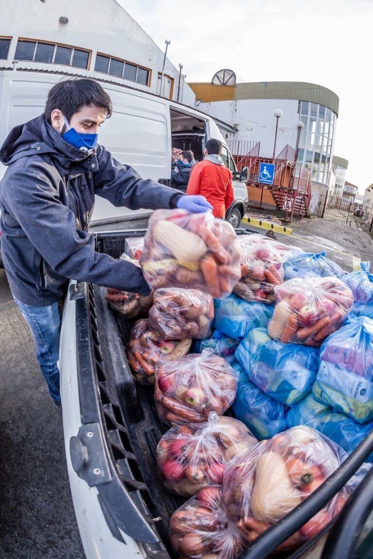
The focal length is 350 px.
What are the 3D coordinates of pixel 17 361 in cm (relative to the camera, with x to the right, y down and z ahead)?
(-156, 75, 324)

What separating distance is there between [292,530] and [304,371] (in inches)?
37.5

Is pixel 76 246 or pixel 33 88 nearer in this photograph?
pixel 76 246

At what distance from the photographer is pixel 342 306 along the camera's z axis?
1859 millimetres

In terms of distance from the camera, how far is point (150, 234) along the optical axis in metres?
1.43

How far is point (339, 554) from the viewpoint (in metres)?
0.67

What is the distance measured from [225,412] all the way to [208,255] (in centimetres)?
114

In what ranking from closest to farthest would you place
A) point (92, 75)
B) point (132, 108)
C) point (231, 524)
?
1. point (231, 524)
2. point (132, 108)
3. point (92, 75)

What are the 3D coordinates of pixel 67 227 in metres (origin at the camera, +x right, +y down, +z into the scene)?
(-0.52, -0.22, 1.53)

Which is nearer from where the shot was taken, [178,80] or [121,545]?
[121,545]

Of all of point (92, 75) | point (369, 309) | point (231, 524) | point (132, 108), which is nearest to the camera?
point (231, 524)

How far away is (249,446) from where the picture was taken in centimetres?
153

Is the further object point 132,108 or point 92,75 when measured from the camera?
point 92,75

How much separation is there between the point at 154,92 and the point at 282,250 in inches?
684

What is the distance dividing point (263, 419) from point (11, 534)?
1.50 meters

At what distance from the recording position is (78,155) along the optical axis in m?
1.76

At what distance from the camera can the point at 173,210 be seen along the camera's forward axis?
57.7 inches

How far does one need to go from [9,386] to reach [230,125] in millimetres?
24171

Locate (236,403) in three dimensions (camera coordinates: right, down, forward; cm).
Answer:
(27, 68, 192)

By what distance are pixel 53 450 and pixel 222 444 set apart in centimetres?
145

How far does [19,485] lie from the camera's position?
2156 mm

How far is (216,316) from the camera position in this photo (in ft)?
7.37

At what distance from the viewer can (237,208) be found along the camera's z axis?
8.05 m
